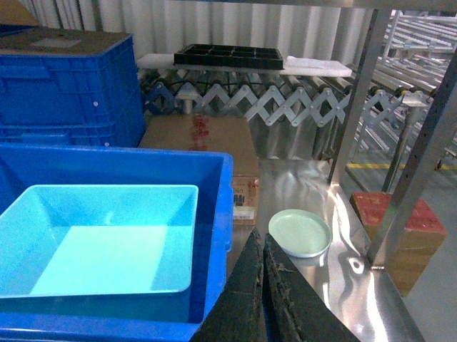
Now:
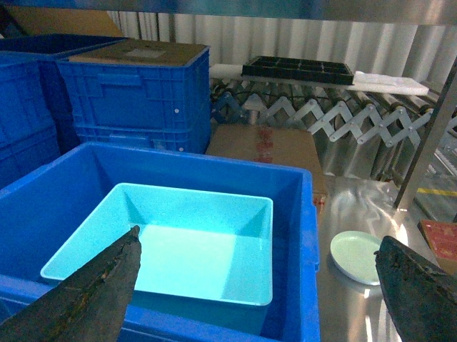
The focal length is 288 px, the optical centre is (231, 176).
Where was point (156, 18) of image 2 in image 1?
[77, 6]
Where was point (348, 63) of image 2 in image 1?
[280, 48]
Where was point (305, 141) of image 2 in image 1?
[240, 127]
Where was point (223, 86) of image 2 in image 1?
[157, 76]
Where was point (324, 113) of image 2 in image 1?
[258, 98]
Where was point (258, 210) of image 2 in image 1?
[186, 198]
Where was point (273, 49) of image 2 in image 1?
[207, 36]
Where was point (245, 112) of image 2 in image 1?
[180, 101]
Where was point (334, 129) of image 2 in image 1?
[269, 113]
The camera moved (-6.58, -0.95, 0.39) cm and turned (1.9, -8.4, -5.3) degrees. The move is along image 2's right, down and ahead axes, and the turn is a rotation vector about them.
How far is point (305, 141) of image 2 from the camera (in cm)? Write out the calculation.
Same point in image 1: (240, 127)
Lens distortion: small
Without the rotation = (240, 127) rotated by (-1.9, 8.4, 5.3) degrees = (287, 139)
Parallax in x = 287 - 305 = -18 px
Pixels from centre = 287 - 231 = 56 px
Depth = (focal length * move right - pixels from centre * move ahead) / parallax = (288 * (-6.58) - 56 * 0.39) / (-18) = (-1895.04 - 21.84) / (-18) = -1916.88 / (-18) = 106.5 cm
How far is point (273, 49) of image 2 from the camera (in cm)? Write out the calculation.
Same point in image 1: (207, 36)
Lens distortion: small
Without the rotation = (207, 36) rotated by (-1.9, 8.4, 5.3) degrees = (262, 48)
Parallax in x = 262 - 273 = -11 px
Pixels from centre = 262 - 231 = 31 px
Depth = (focal length * move right - pixels from centre * move ahead) / parallax = (288 * (-6.58) - 31 * 0.39) / (-11) = (-1895.04 - 12.09) / (-11) = -1907.13 / (-11) = 173.4 cm
